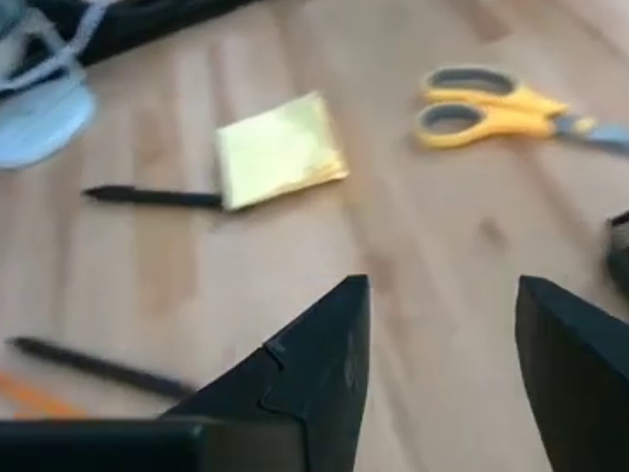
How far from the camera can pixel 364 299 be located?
3.83 inches

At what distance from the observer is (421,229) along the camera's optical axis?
1.059ft

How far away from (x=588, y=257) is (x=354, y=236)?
0.13 m

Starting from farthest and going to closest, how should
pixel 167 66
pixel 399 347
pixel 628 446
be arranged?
pixel 167 66, pixel 399 347, pixel 628 446

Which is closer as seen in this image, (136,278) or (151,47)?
(136,278)

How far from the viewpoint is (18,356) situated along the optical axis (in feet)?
1.20

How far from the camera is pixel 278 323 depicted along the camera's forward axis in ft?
1.04

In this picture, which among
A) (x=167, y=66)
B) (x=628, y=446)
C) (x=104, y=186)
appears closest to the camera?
(x=628, y=446)

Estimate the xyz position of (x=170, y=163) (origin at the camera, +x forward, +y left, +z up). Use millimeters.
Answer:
(438, 105, 54)

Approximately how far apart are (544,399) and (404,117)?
1.046 ft

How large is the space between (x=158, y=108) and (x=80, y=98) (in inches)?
3.27

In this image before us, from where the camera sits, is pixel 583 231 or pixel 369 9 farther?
pixel 369 9

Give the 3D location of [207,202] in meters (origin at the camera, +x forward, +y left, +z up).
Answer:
(0.391, 0.070, 0.023)

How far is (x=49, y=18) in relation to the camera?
0.53 meters

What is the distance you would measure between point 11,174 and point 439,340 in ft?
1.28

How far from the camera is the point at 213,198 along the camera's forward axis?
1.280 ft

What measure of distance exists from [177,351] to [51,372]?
0.257 ft

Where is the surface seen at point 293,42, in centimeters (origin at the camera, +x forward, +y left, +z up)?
(49.2, 1.7, 16.9)

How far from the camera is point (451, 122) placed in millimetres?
365

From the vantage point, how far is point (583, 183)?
30.4 cm

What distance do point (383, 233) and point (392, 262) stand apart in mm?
22

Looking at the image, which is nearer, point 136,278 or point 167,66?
point 136,278

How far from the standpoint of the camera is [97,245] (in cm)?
40.7
